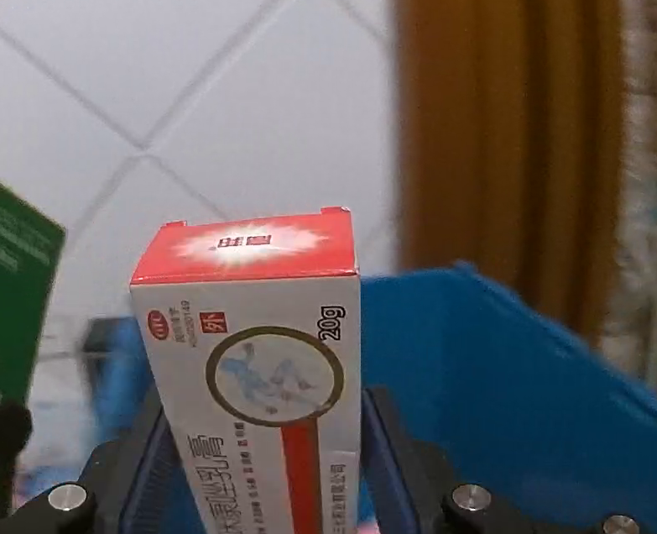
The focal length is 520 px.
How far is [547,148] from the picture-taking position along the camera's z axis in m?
0.900

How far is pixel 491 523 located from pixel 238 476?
5.7 centimetres

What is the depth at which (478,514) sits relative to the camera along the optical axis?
7.2 cm

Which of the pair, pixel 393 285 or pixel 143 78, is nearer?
pixel 393 285

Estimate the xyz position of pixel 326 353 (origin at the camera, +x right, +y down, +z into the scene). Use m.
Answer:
(0.000, 0.015, 0.090)

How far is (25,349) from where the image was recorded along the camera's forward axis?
14.6 centimetres

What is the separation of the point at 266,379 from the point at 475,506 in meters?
0.043

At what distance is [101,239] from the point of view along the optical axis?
81.2 centimetres

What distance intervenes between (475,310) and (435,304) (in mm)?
61

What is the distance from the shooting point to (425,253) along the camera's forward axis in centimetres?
92.9

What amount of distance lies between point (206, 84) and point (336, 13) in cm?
25.6

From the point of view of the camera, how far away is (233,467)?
0.340 ft

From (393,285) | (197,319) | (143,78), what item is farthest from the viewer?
(143,78)

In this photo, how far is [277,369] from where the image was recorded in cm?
9.1

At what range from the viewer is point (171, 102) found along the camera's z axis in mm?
795

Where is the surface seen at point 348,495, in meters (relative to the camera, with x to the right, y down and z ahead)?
(0.006, 0.052, 0.111)

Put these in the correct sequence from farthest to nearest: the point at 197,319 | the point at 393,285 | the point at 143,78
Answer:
the point at 143,78
the point at 393,285
the point at 197,319

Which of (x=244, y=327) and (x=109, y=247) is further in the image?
(x=109, y=247)

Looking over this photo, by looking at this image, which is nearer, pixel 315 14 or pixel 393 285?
pixel 393 285

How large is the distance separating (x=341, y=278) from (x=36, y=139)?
810 millimetres

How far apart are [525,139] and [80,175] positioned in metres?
0.779

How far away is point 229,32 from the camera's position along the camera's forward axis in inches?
30.64

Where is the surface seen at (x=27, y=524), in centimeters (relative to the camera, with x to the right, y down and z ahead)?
(-4.5, 4.0, 6.2)
